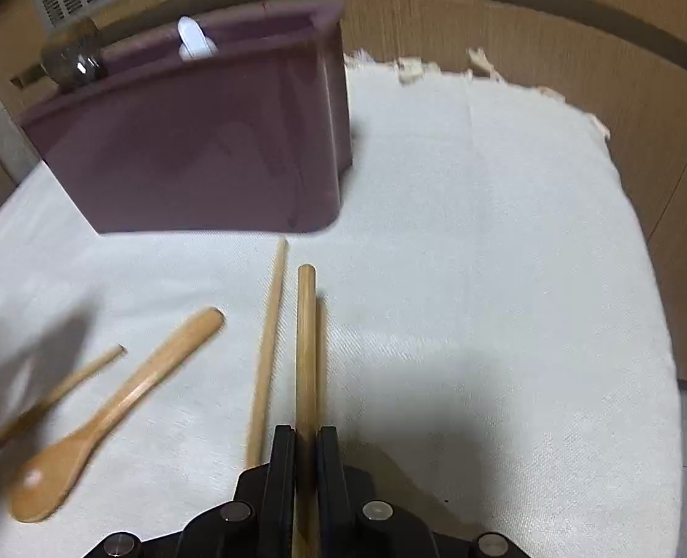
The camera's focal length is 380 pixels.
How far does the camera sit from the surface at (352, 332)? approx. 15.8 centimetres
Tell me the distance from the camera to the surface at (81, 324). approx. 17.5 centimetres
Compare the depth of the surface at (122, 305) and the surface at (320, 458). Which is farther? the surface at (122, 305)
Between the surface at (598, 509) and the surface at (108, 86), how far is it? approx. 26.6 centimetres
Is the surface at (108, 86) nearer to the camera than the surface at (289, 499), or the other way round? the surface at (289, 499)
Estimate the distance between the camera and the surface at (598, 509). approx. 10.0 centimetres
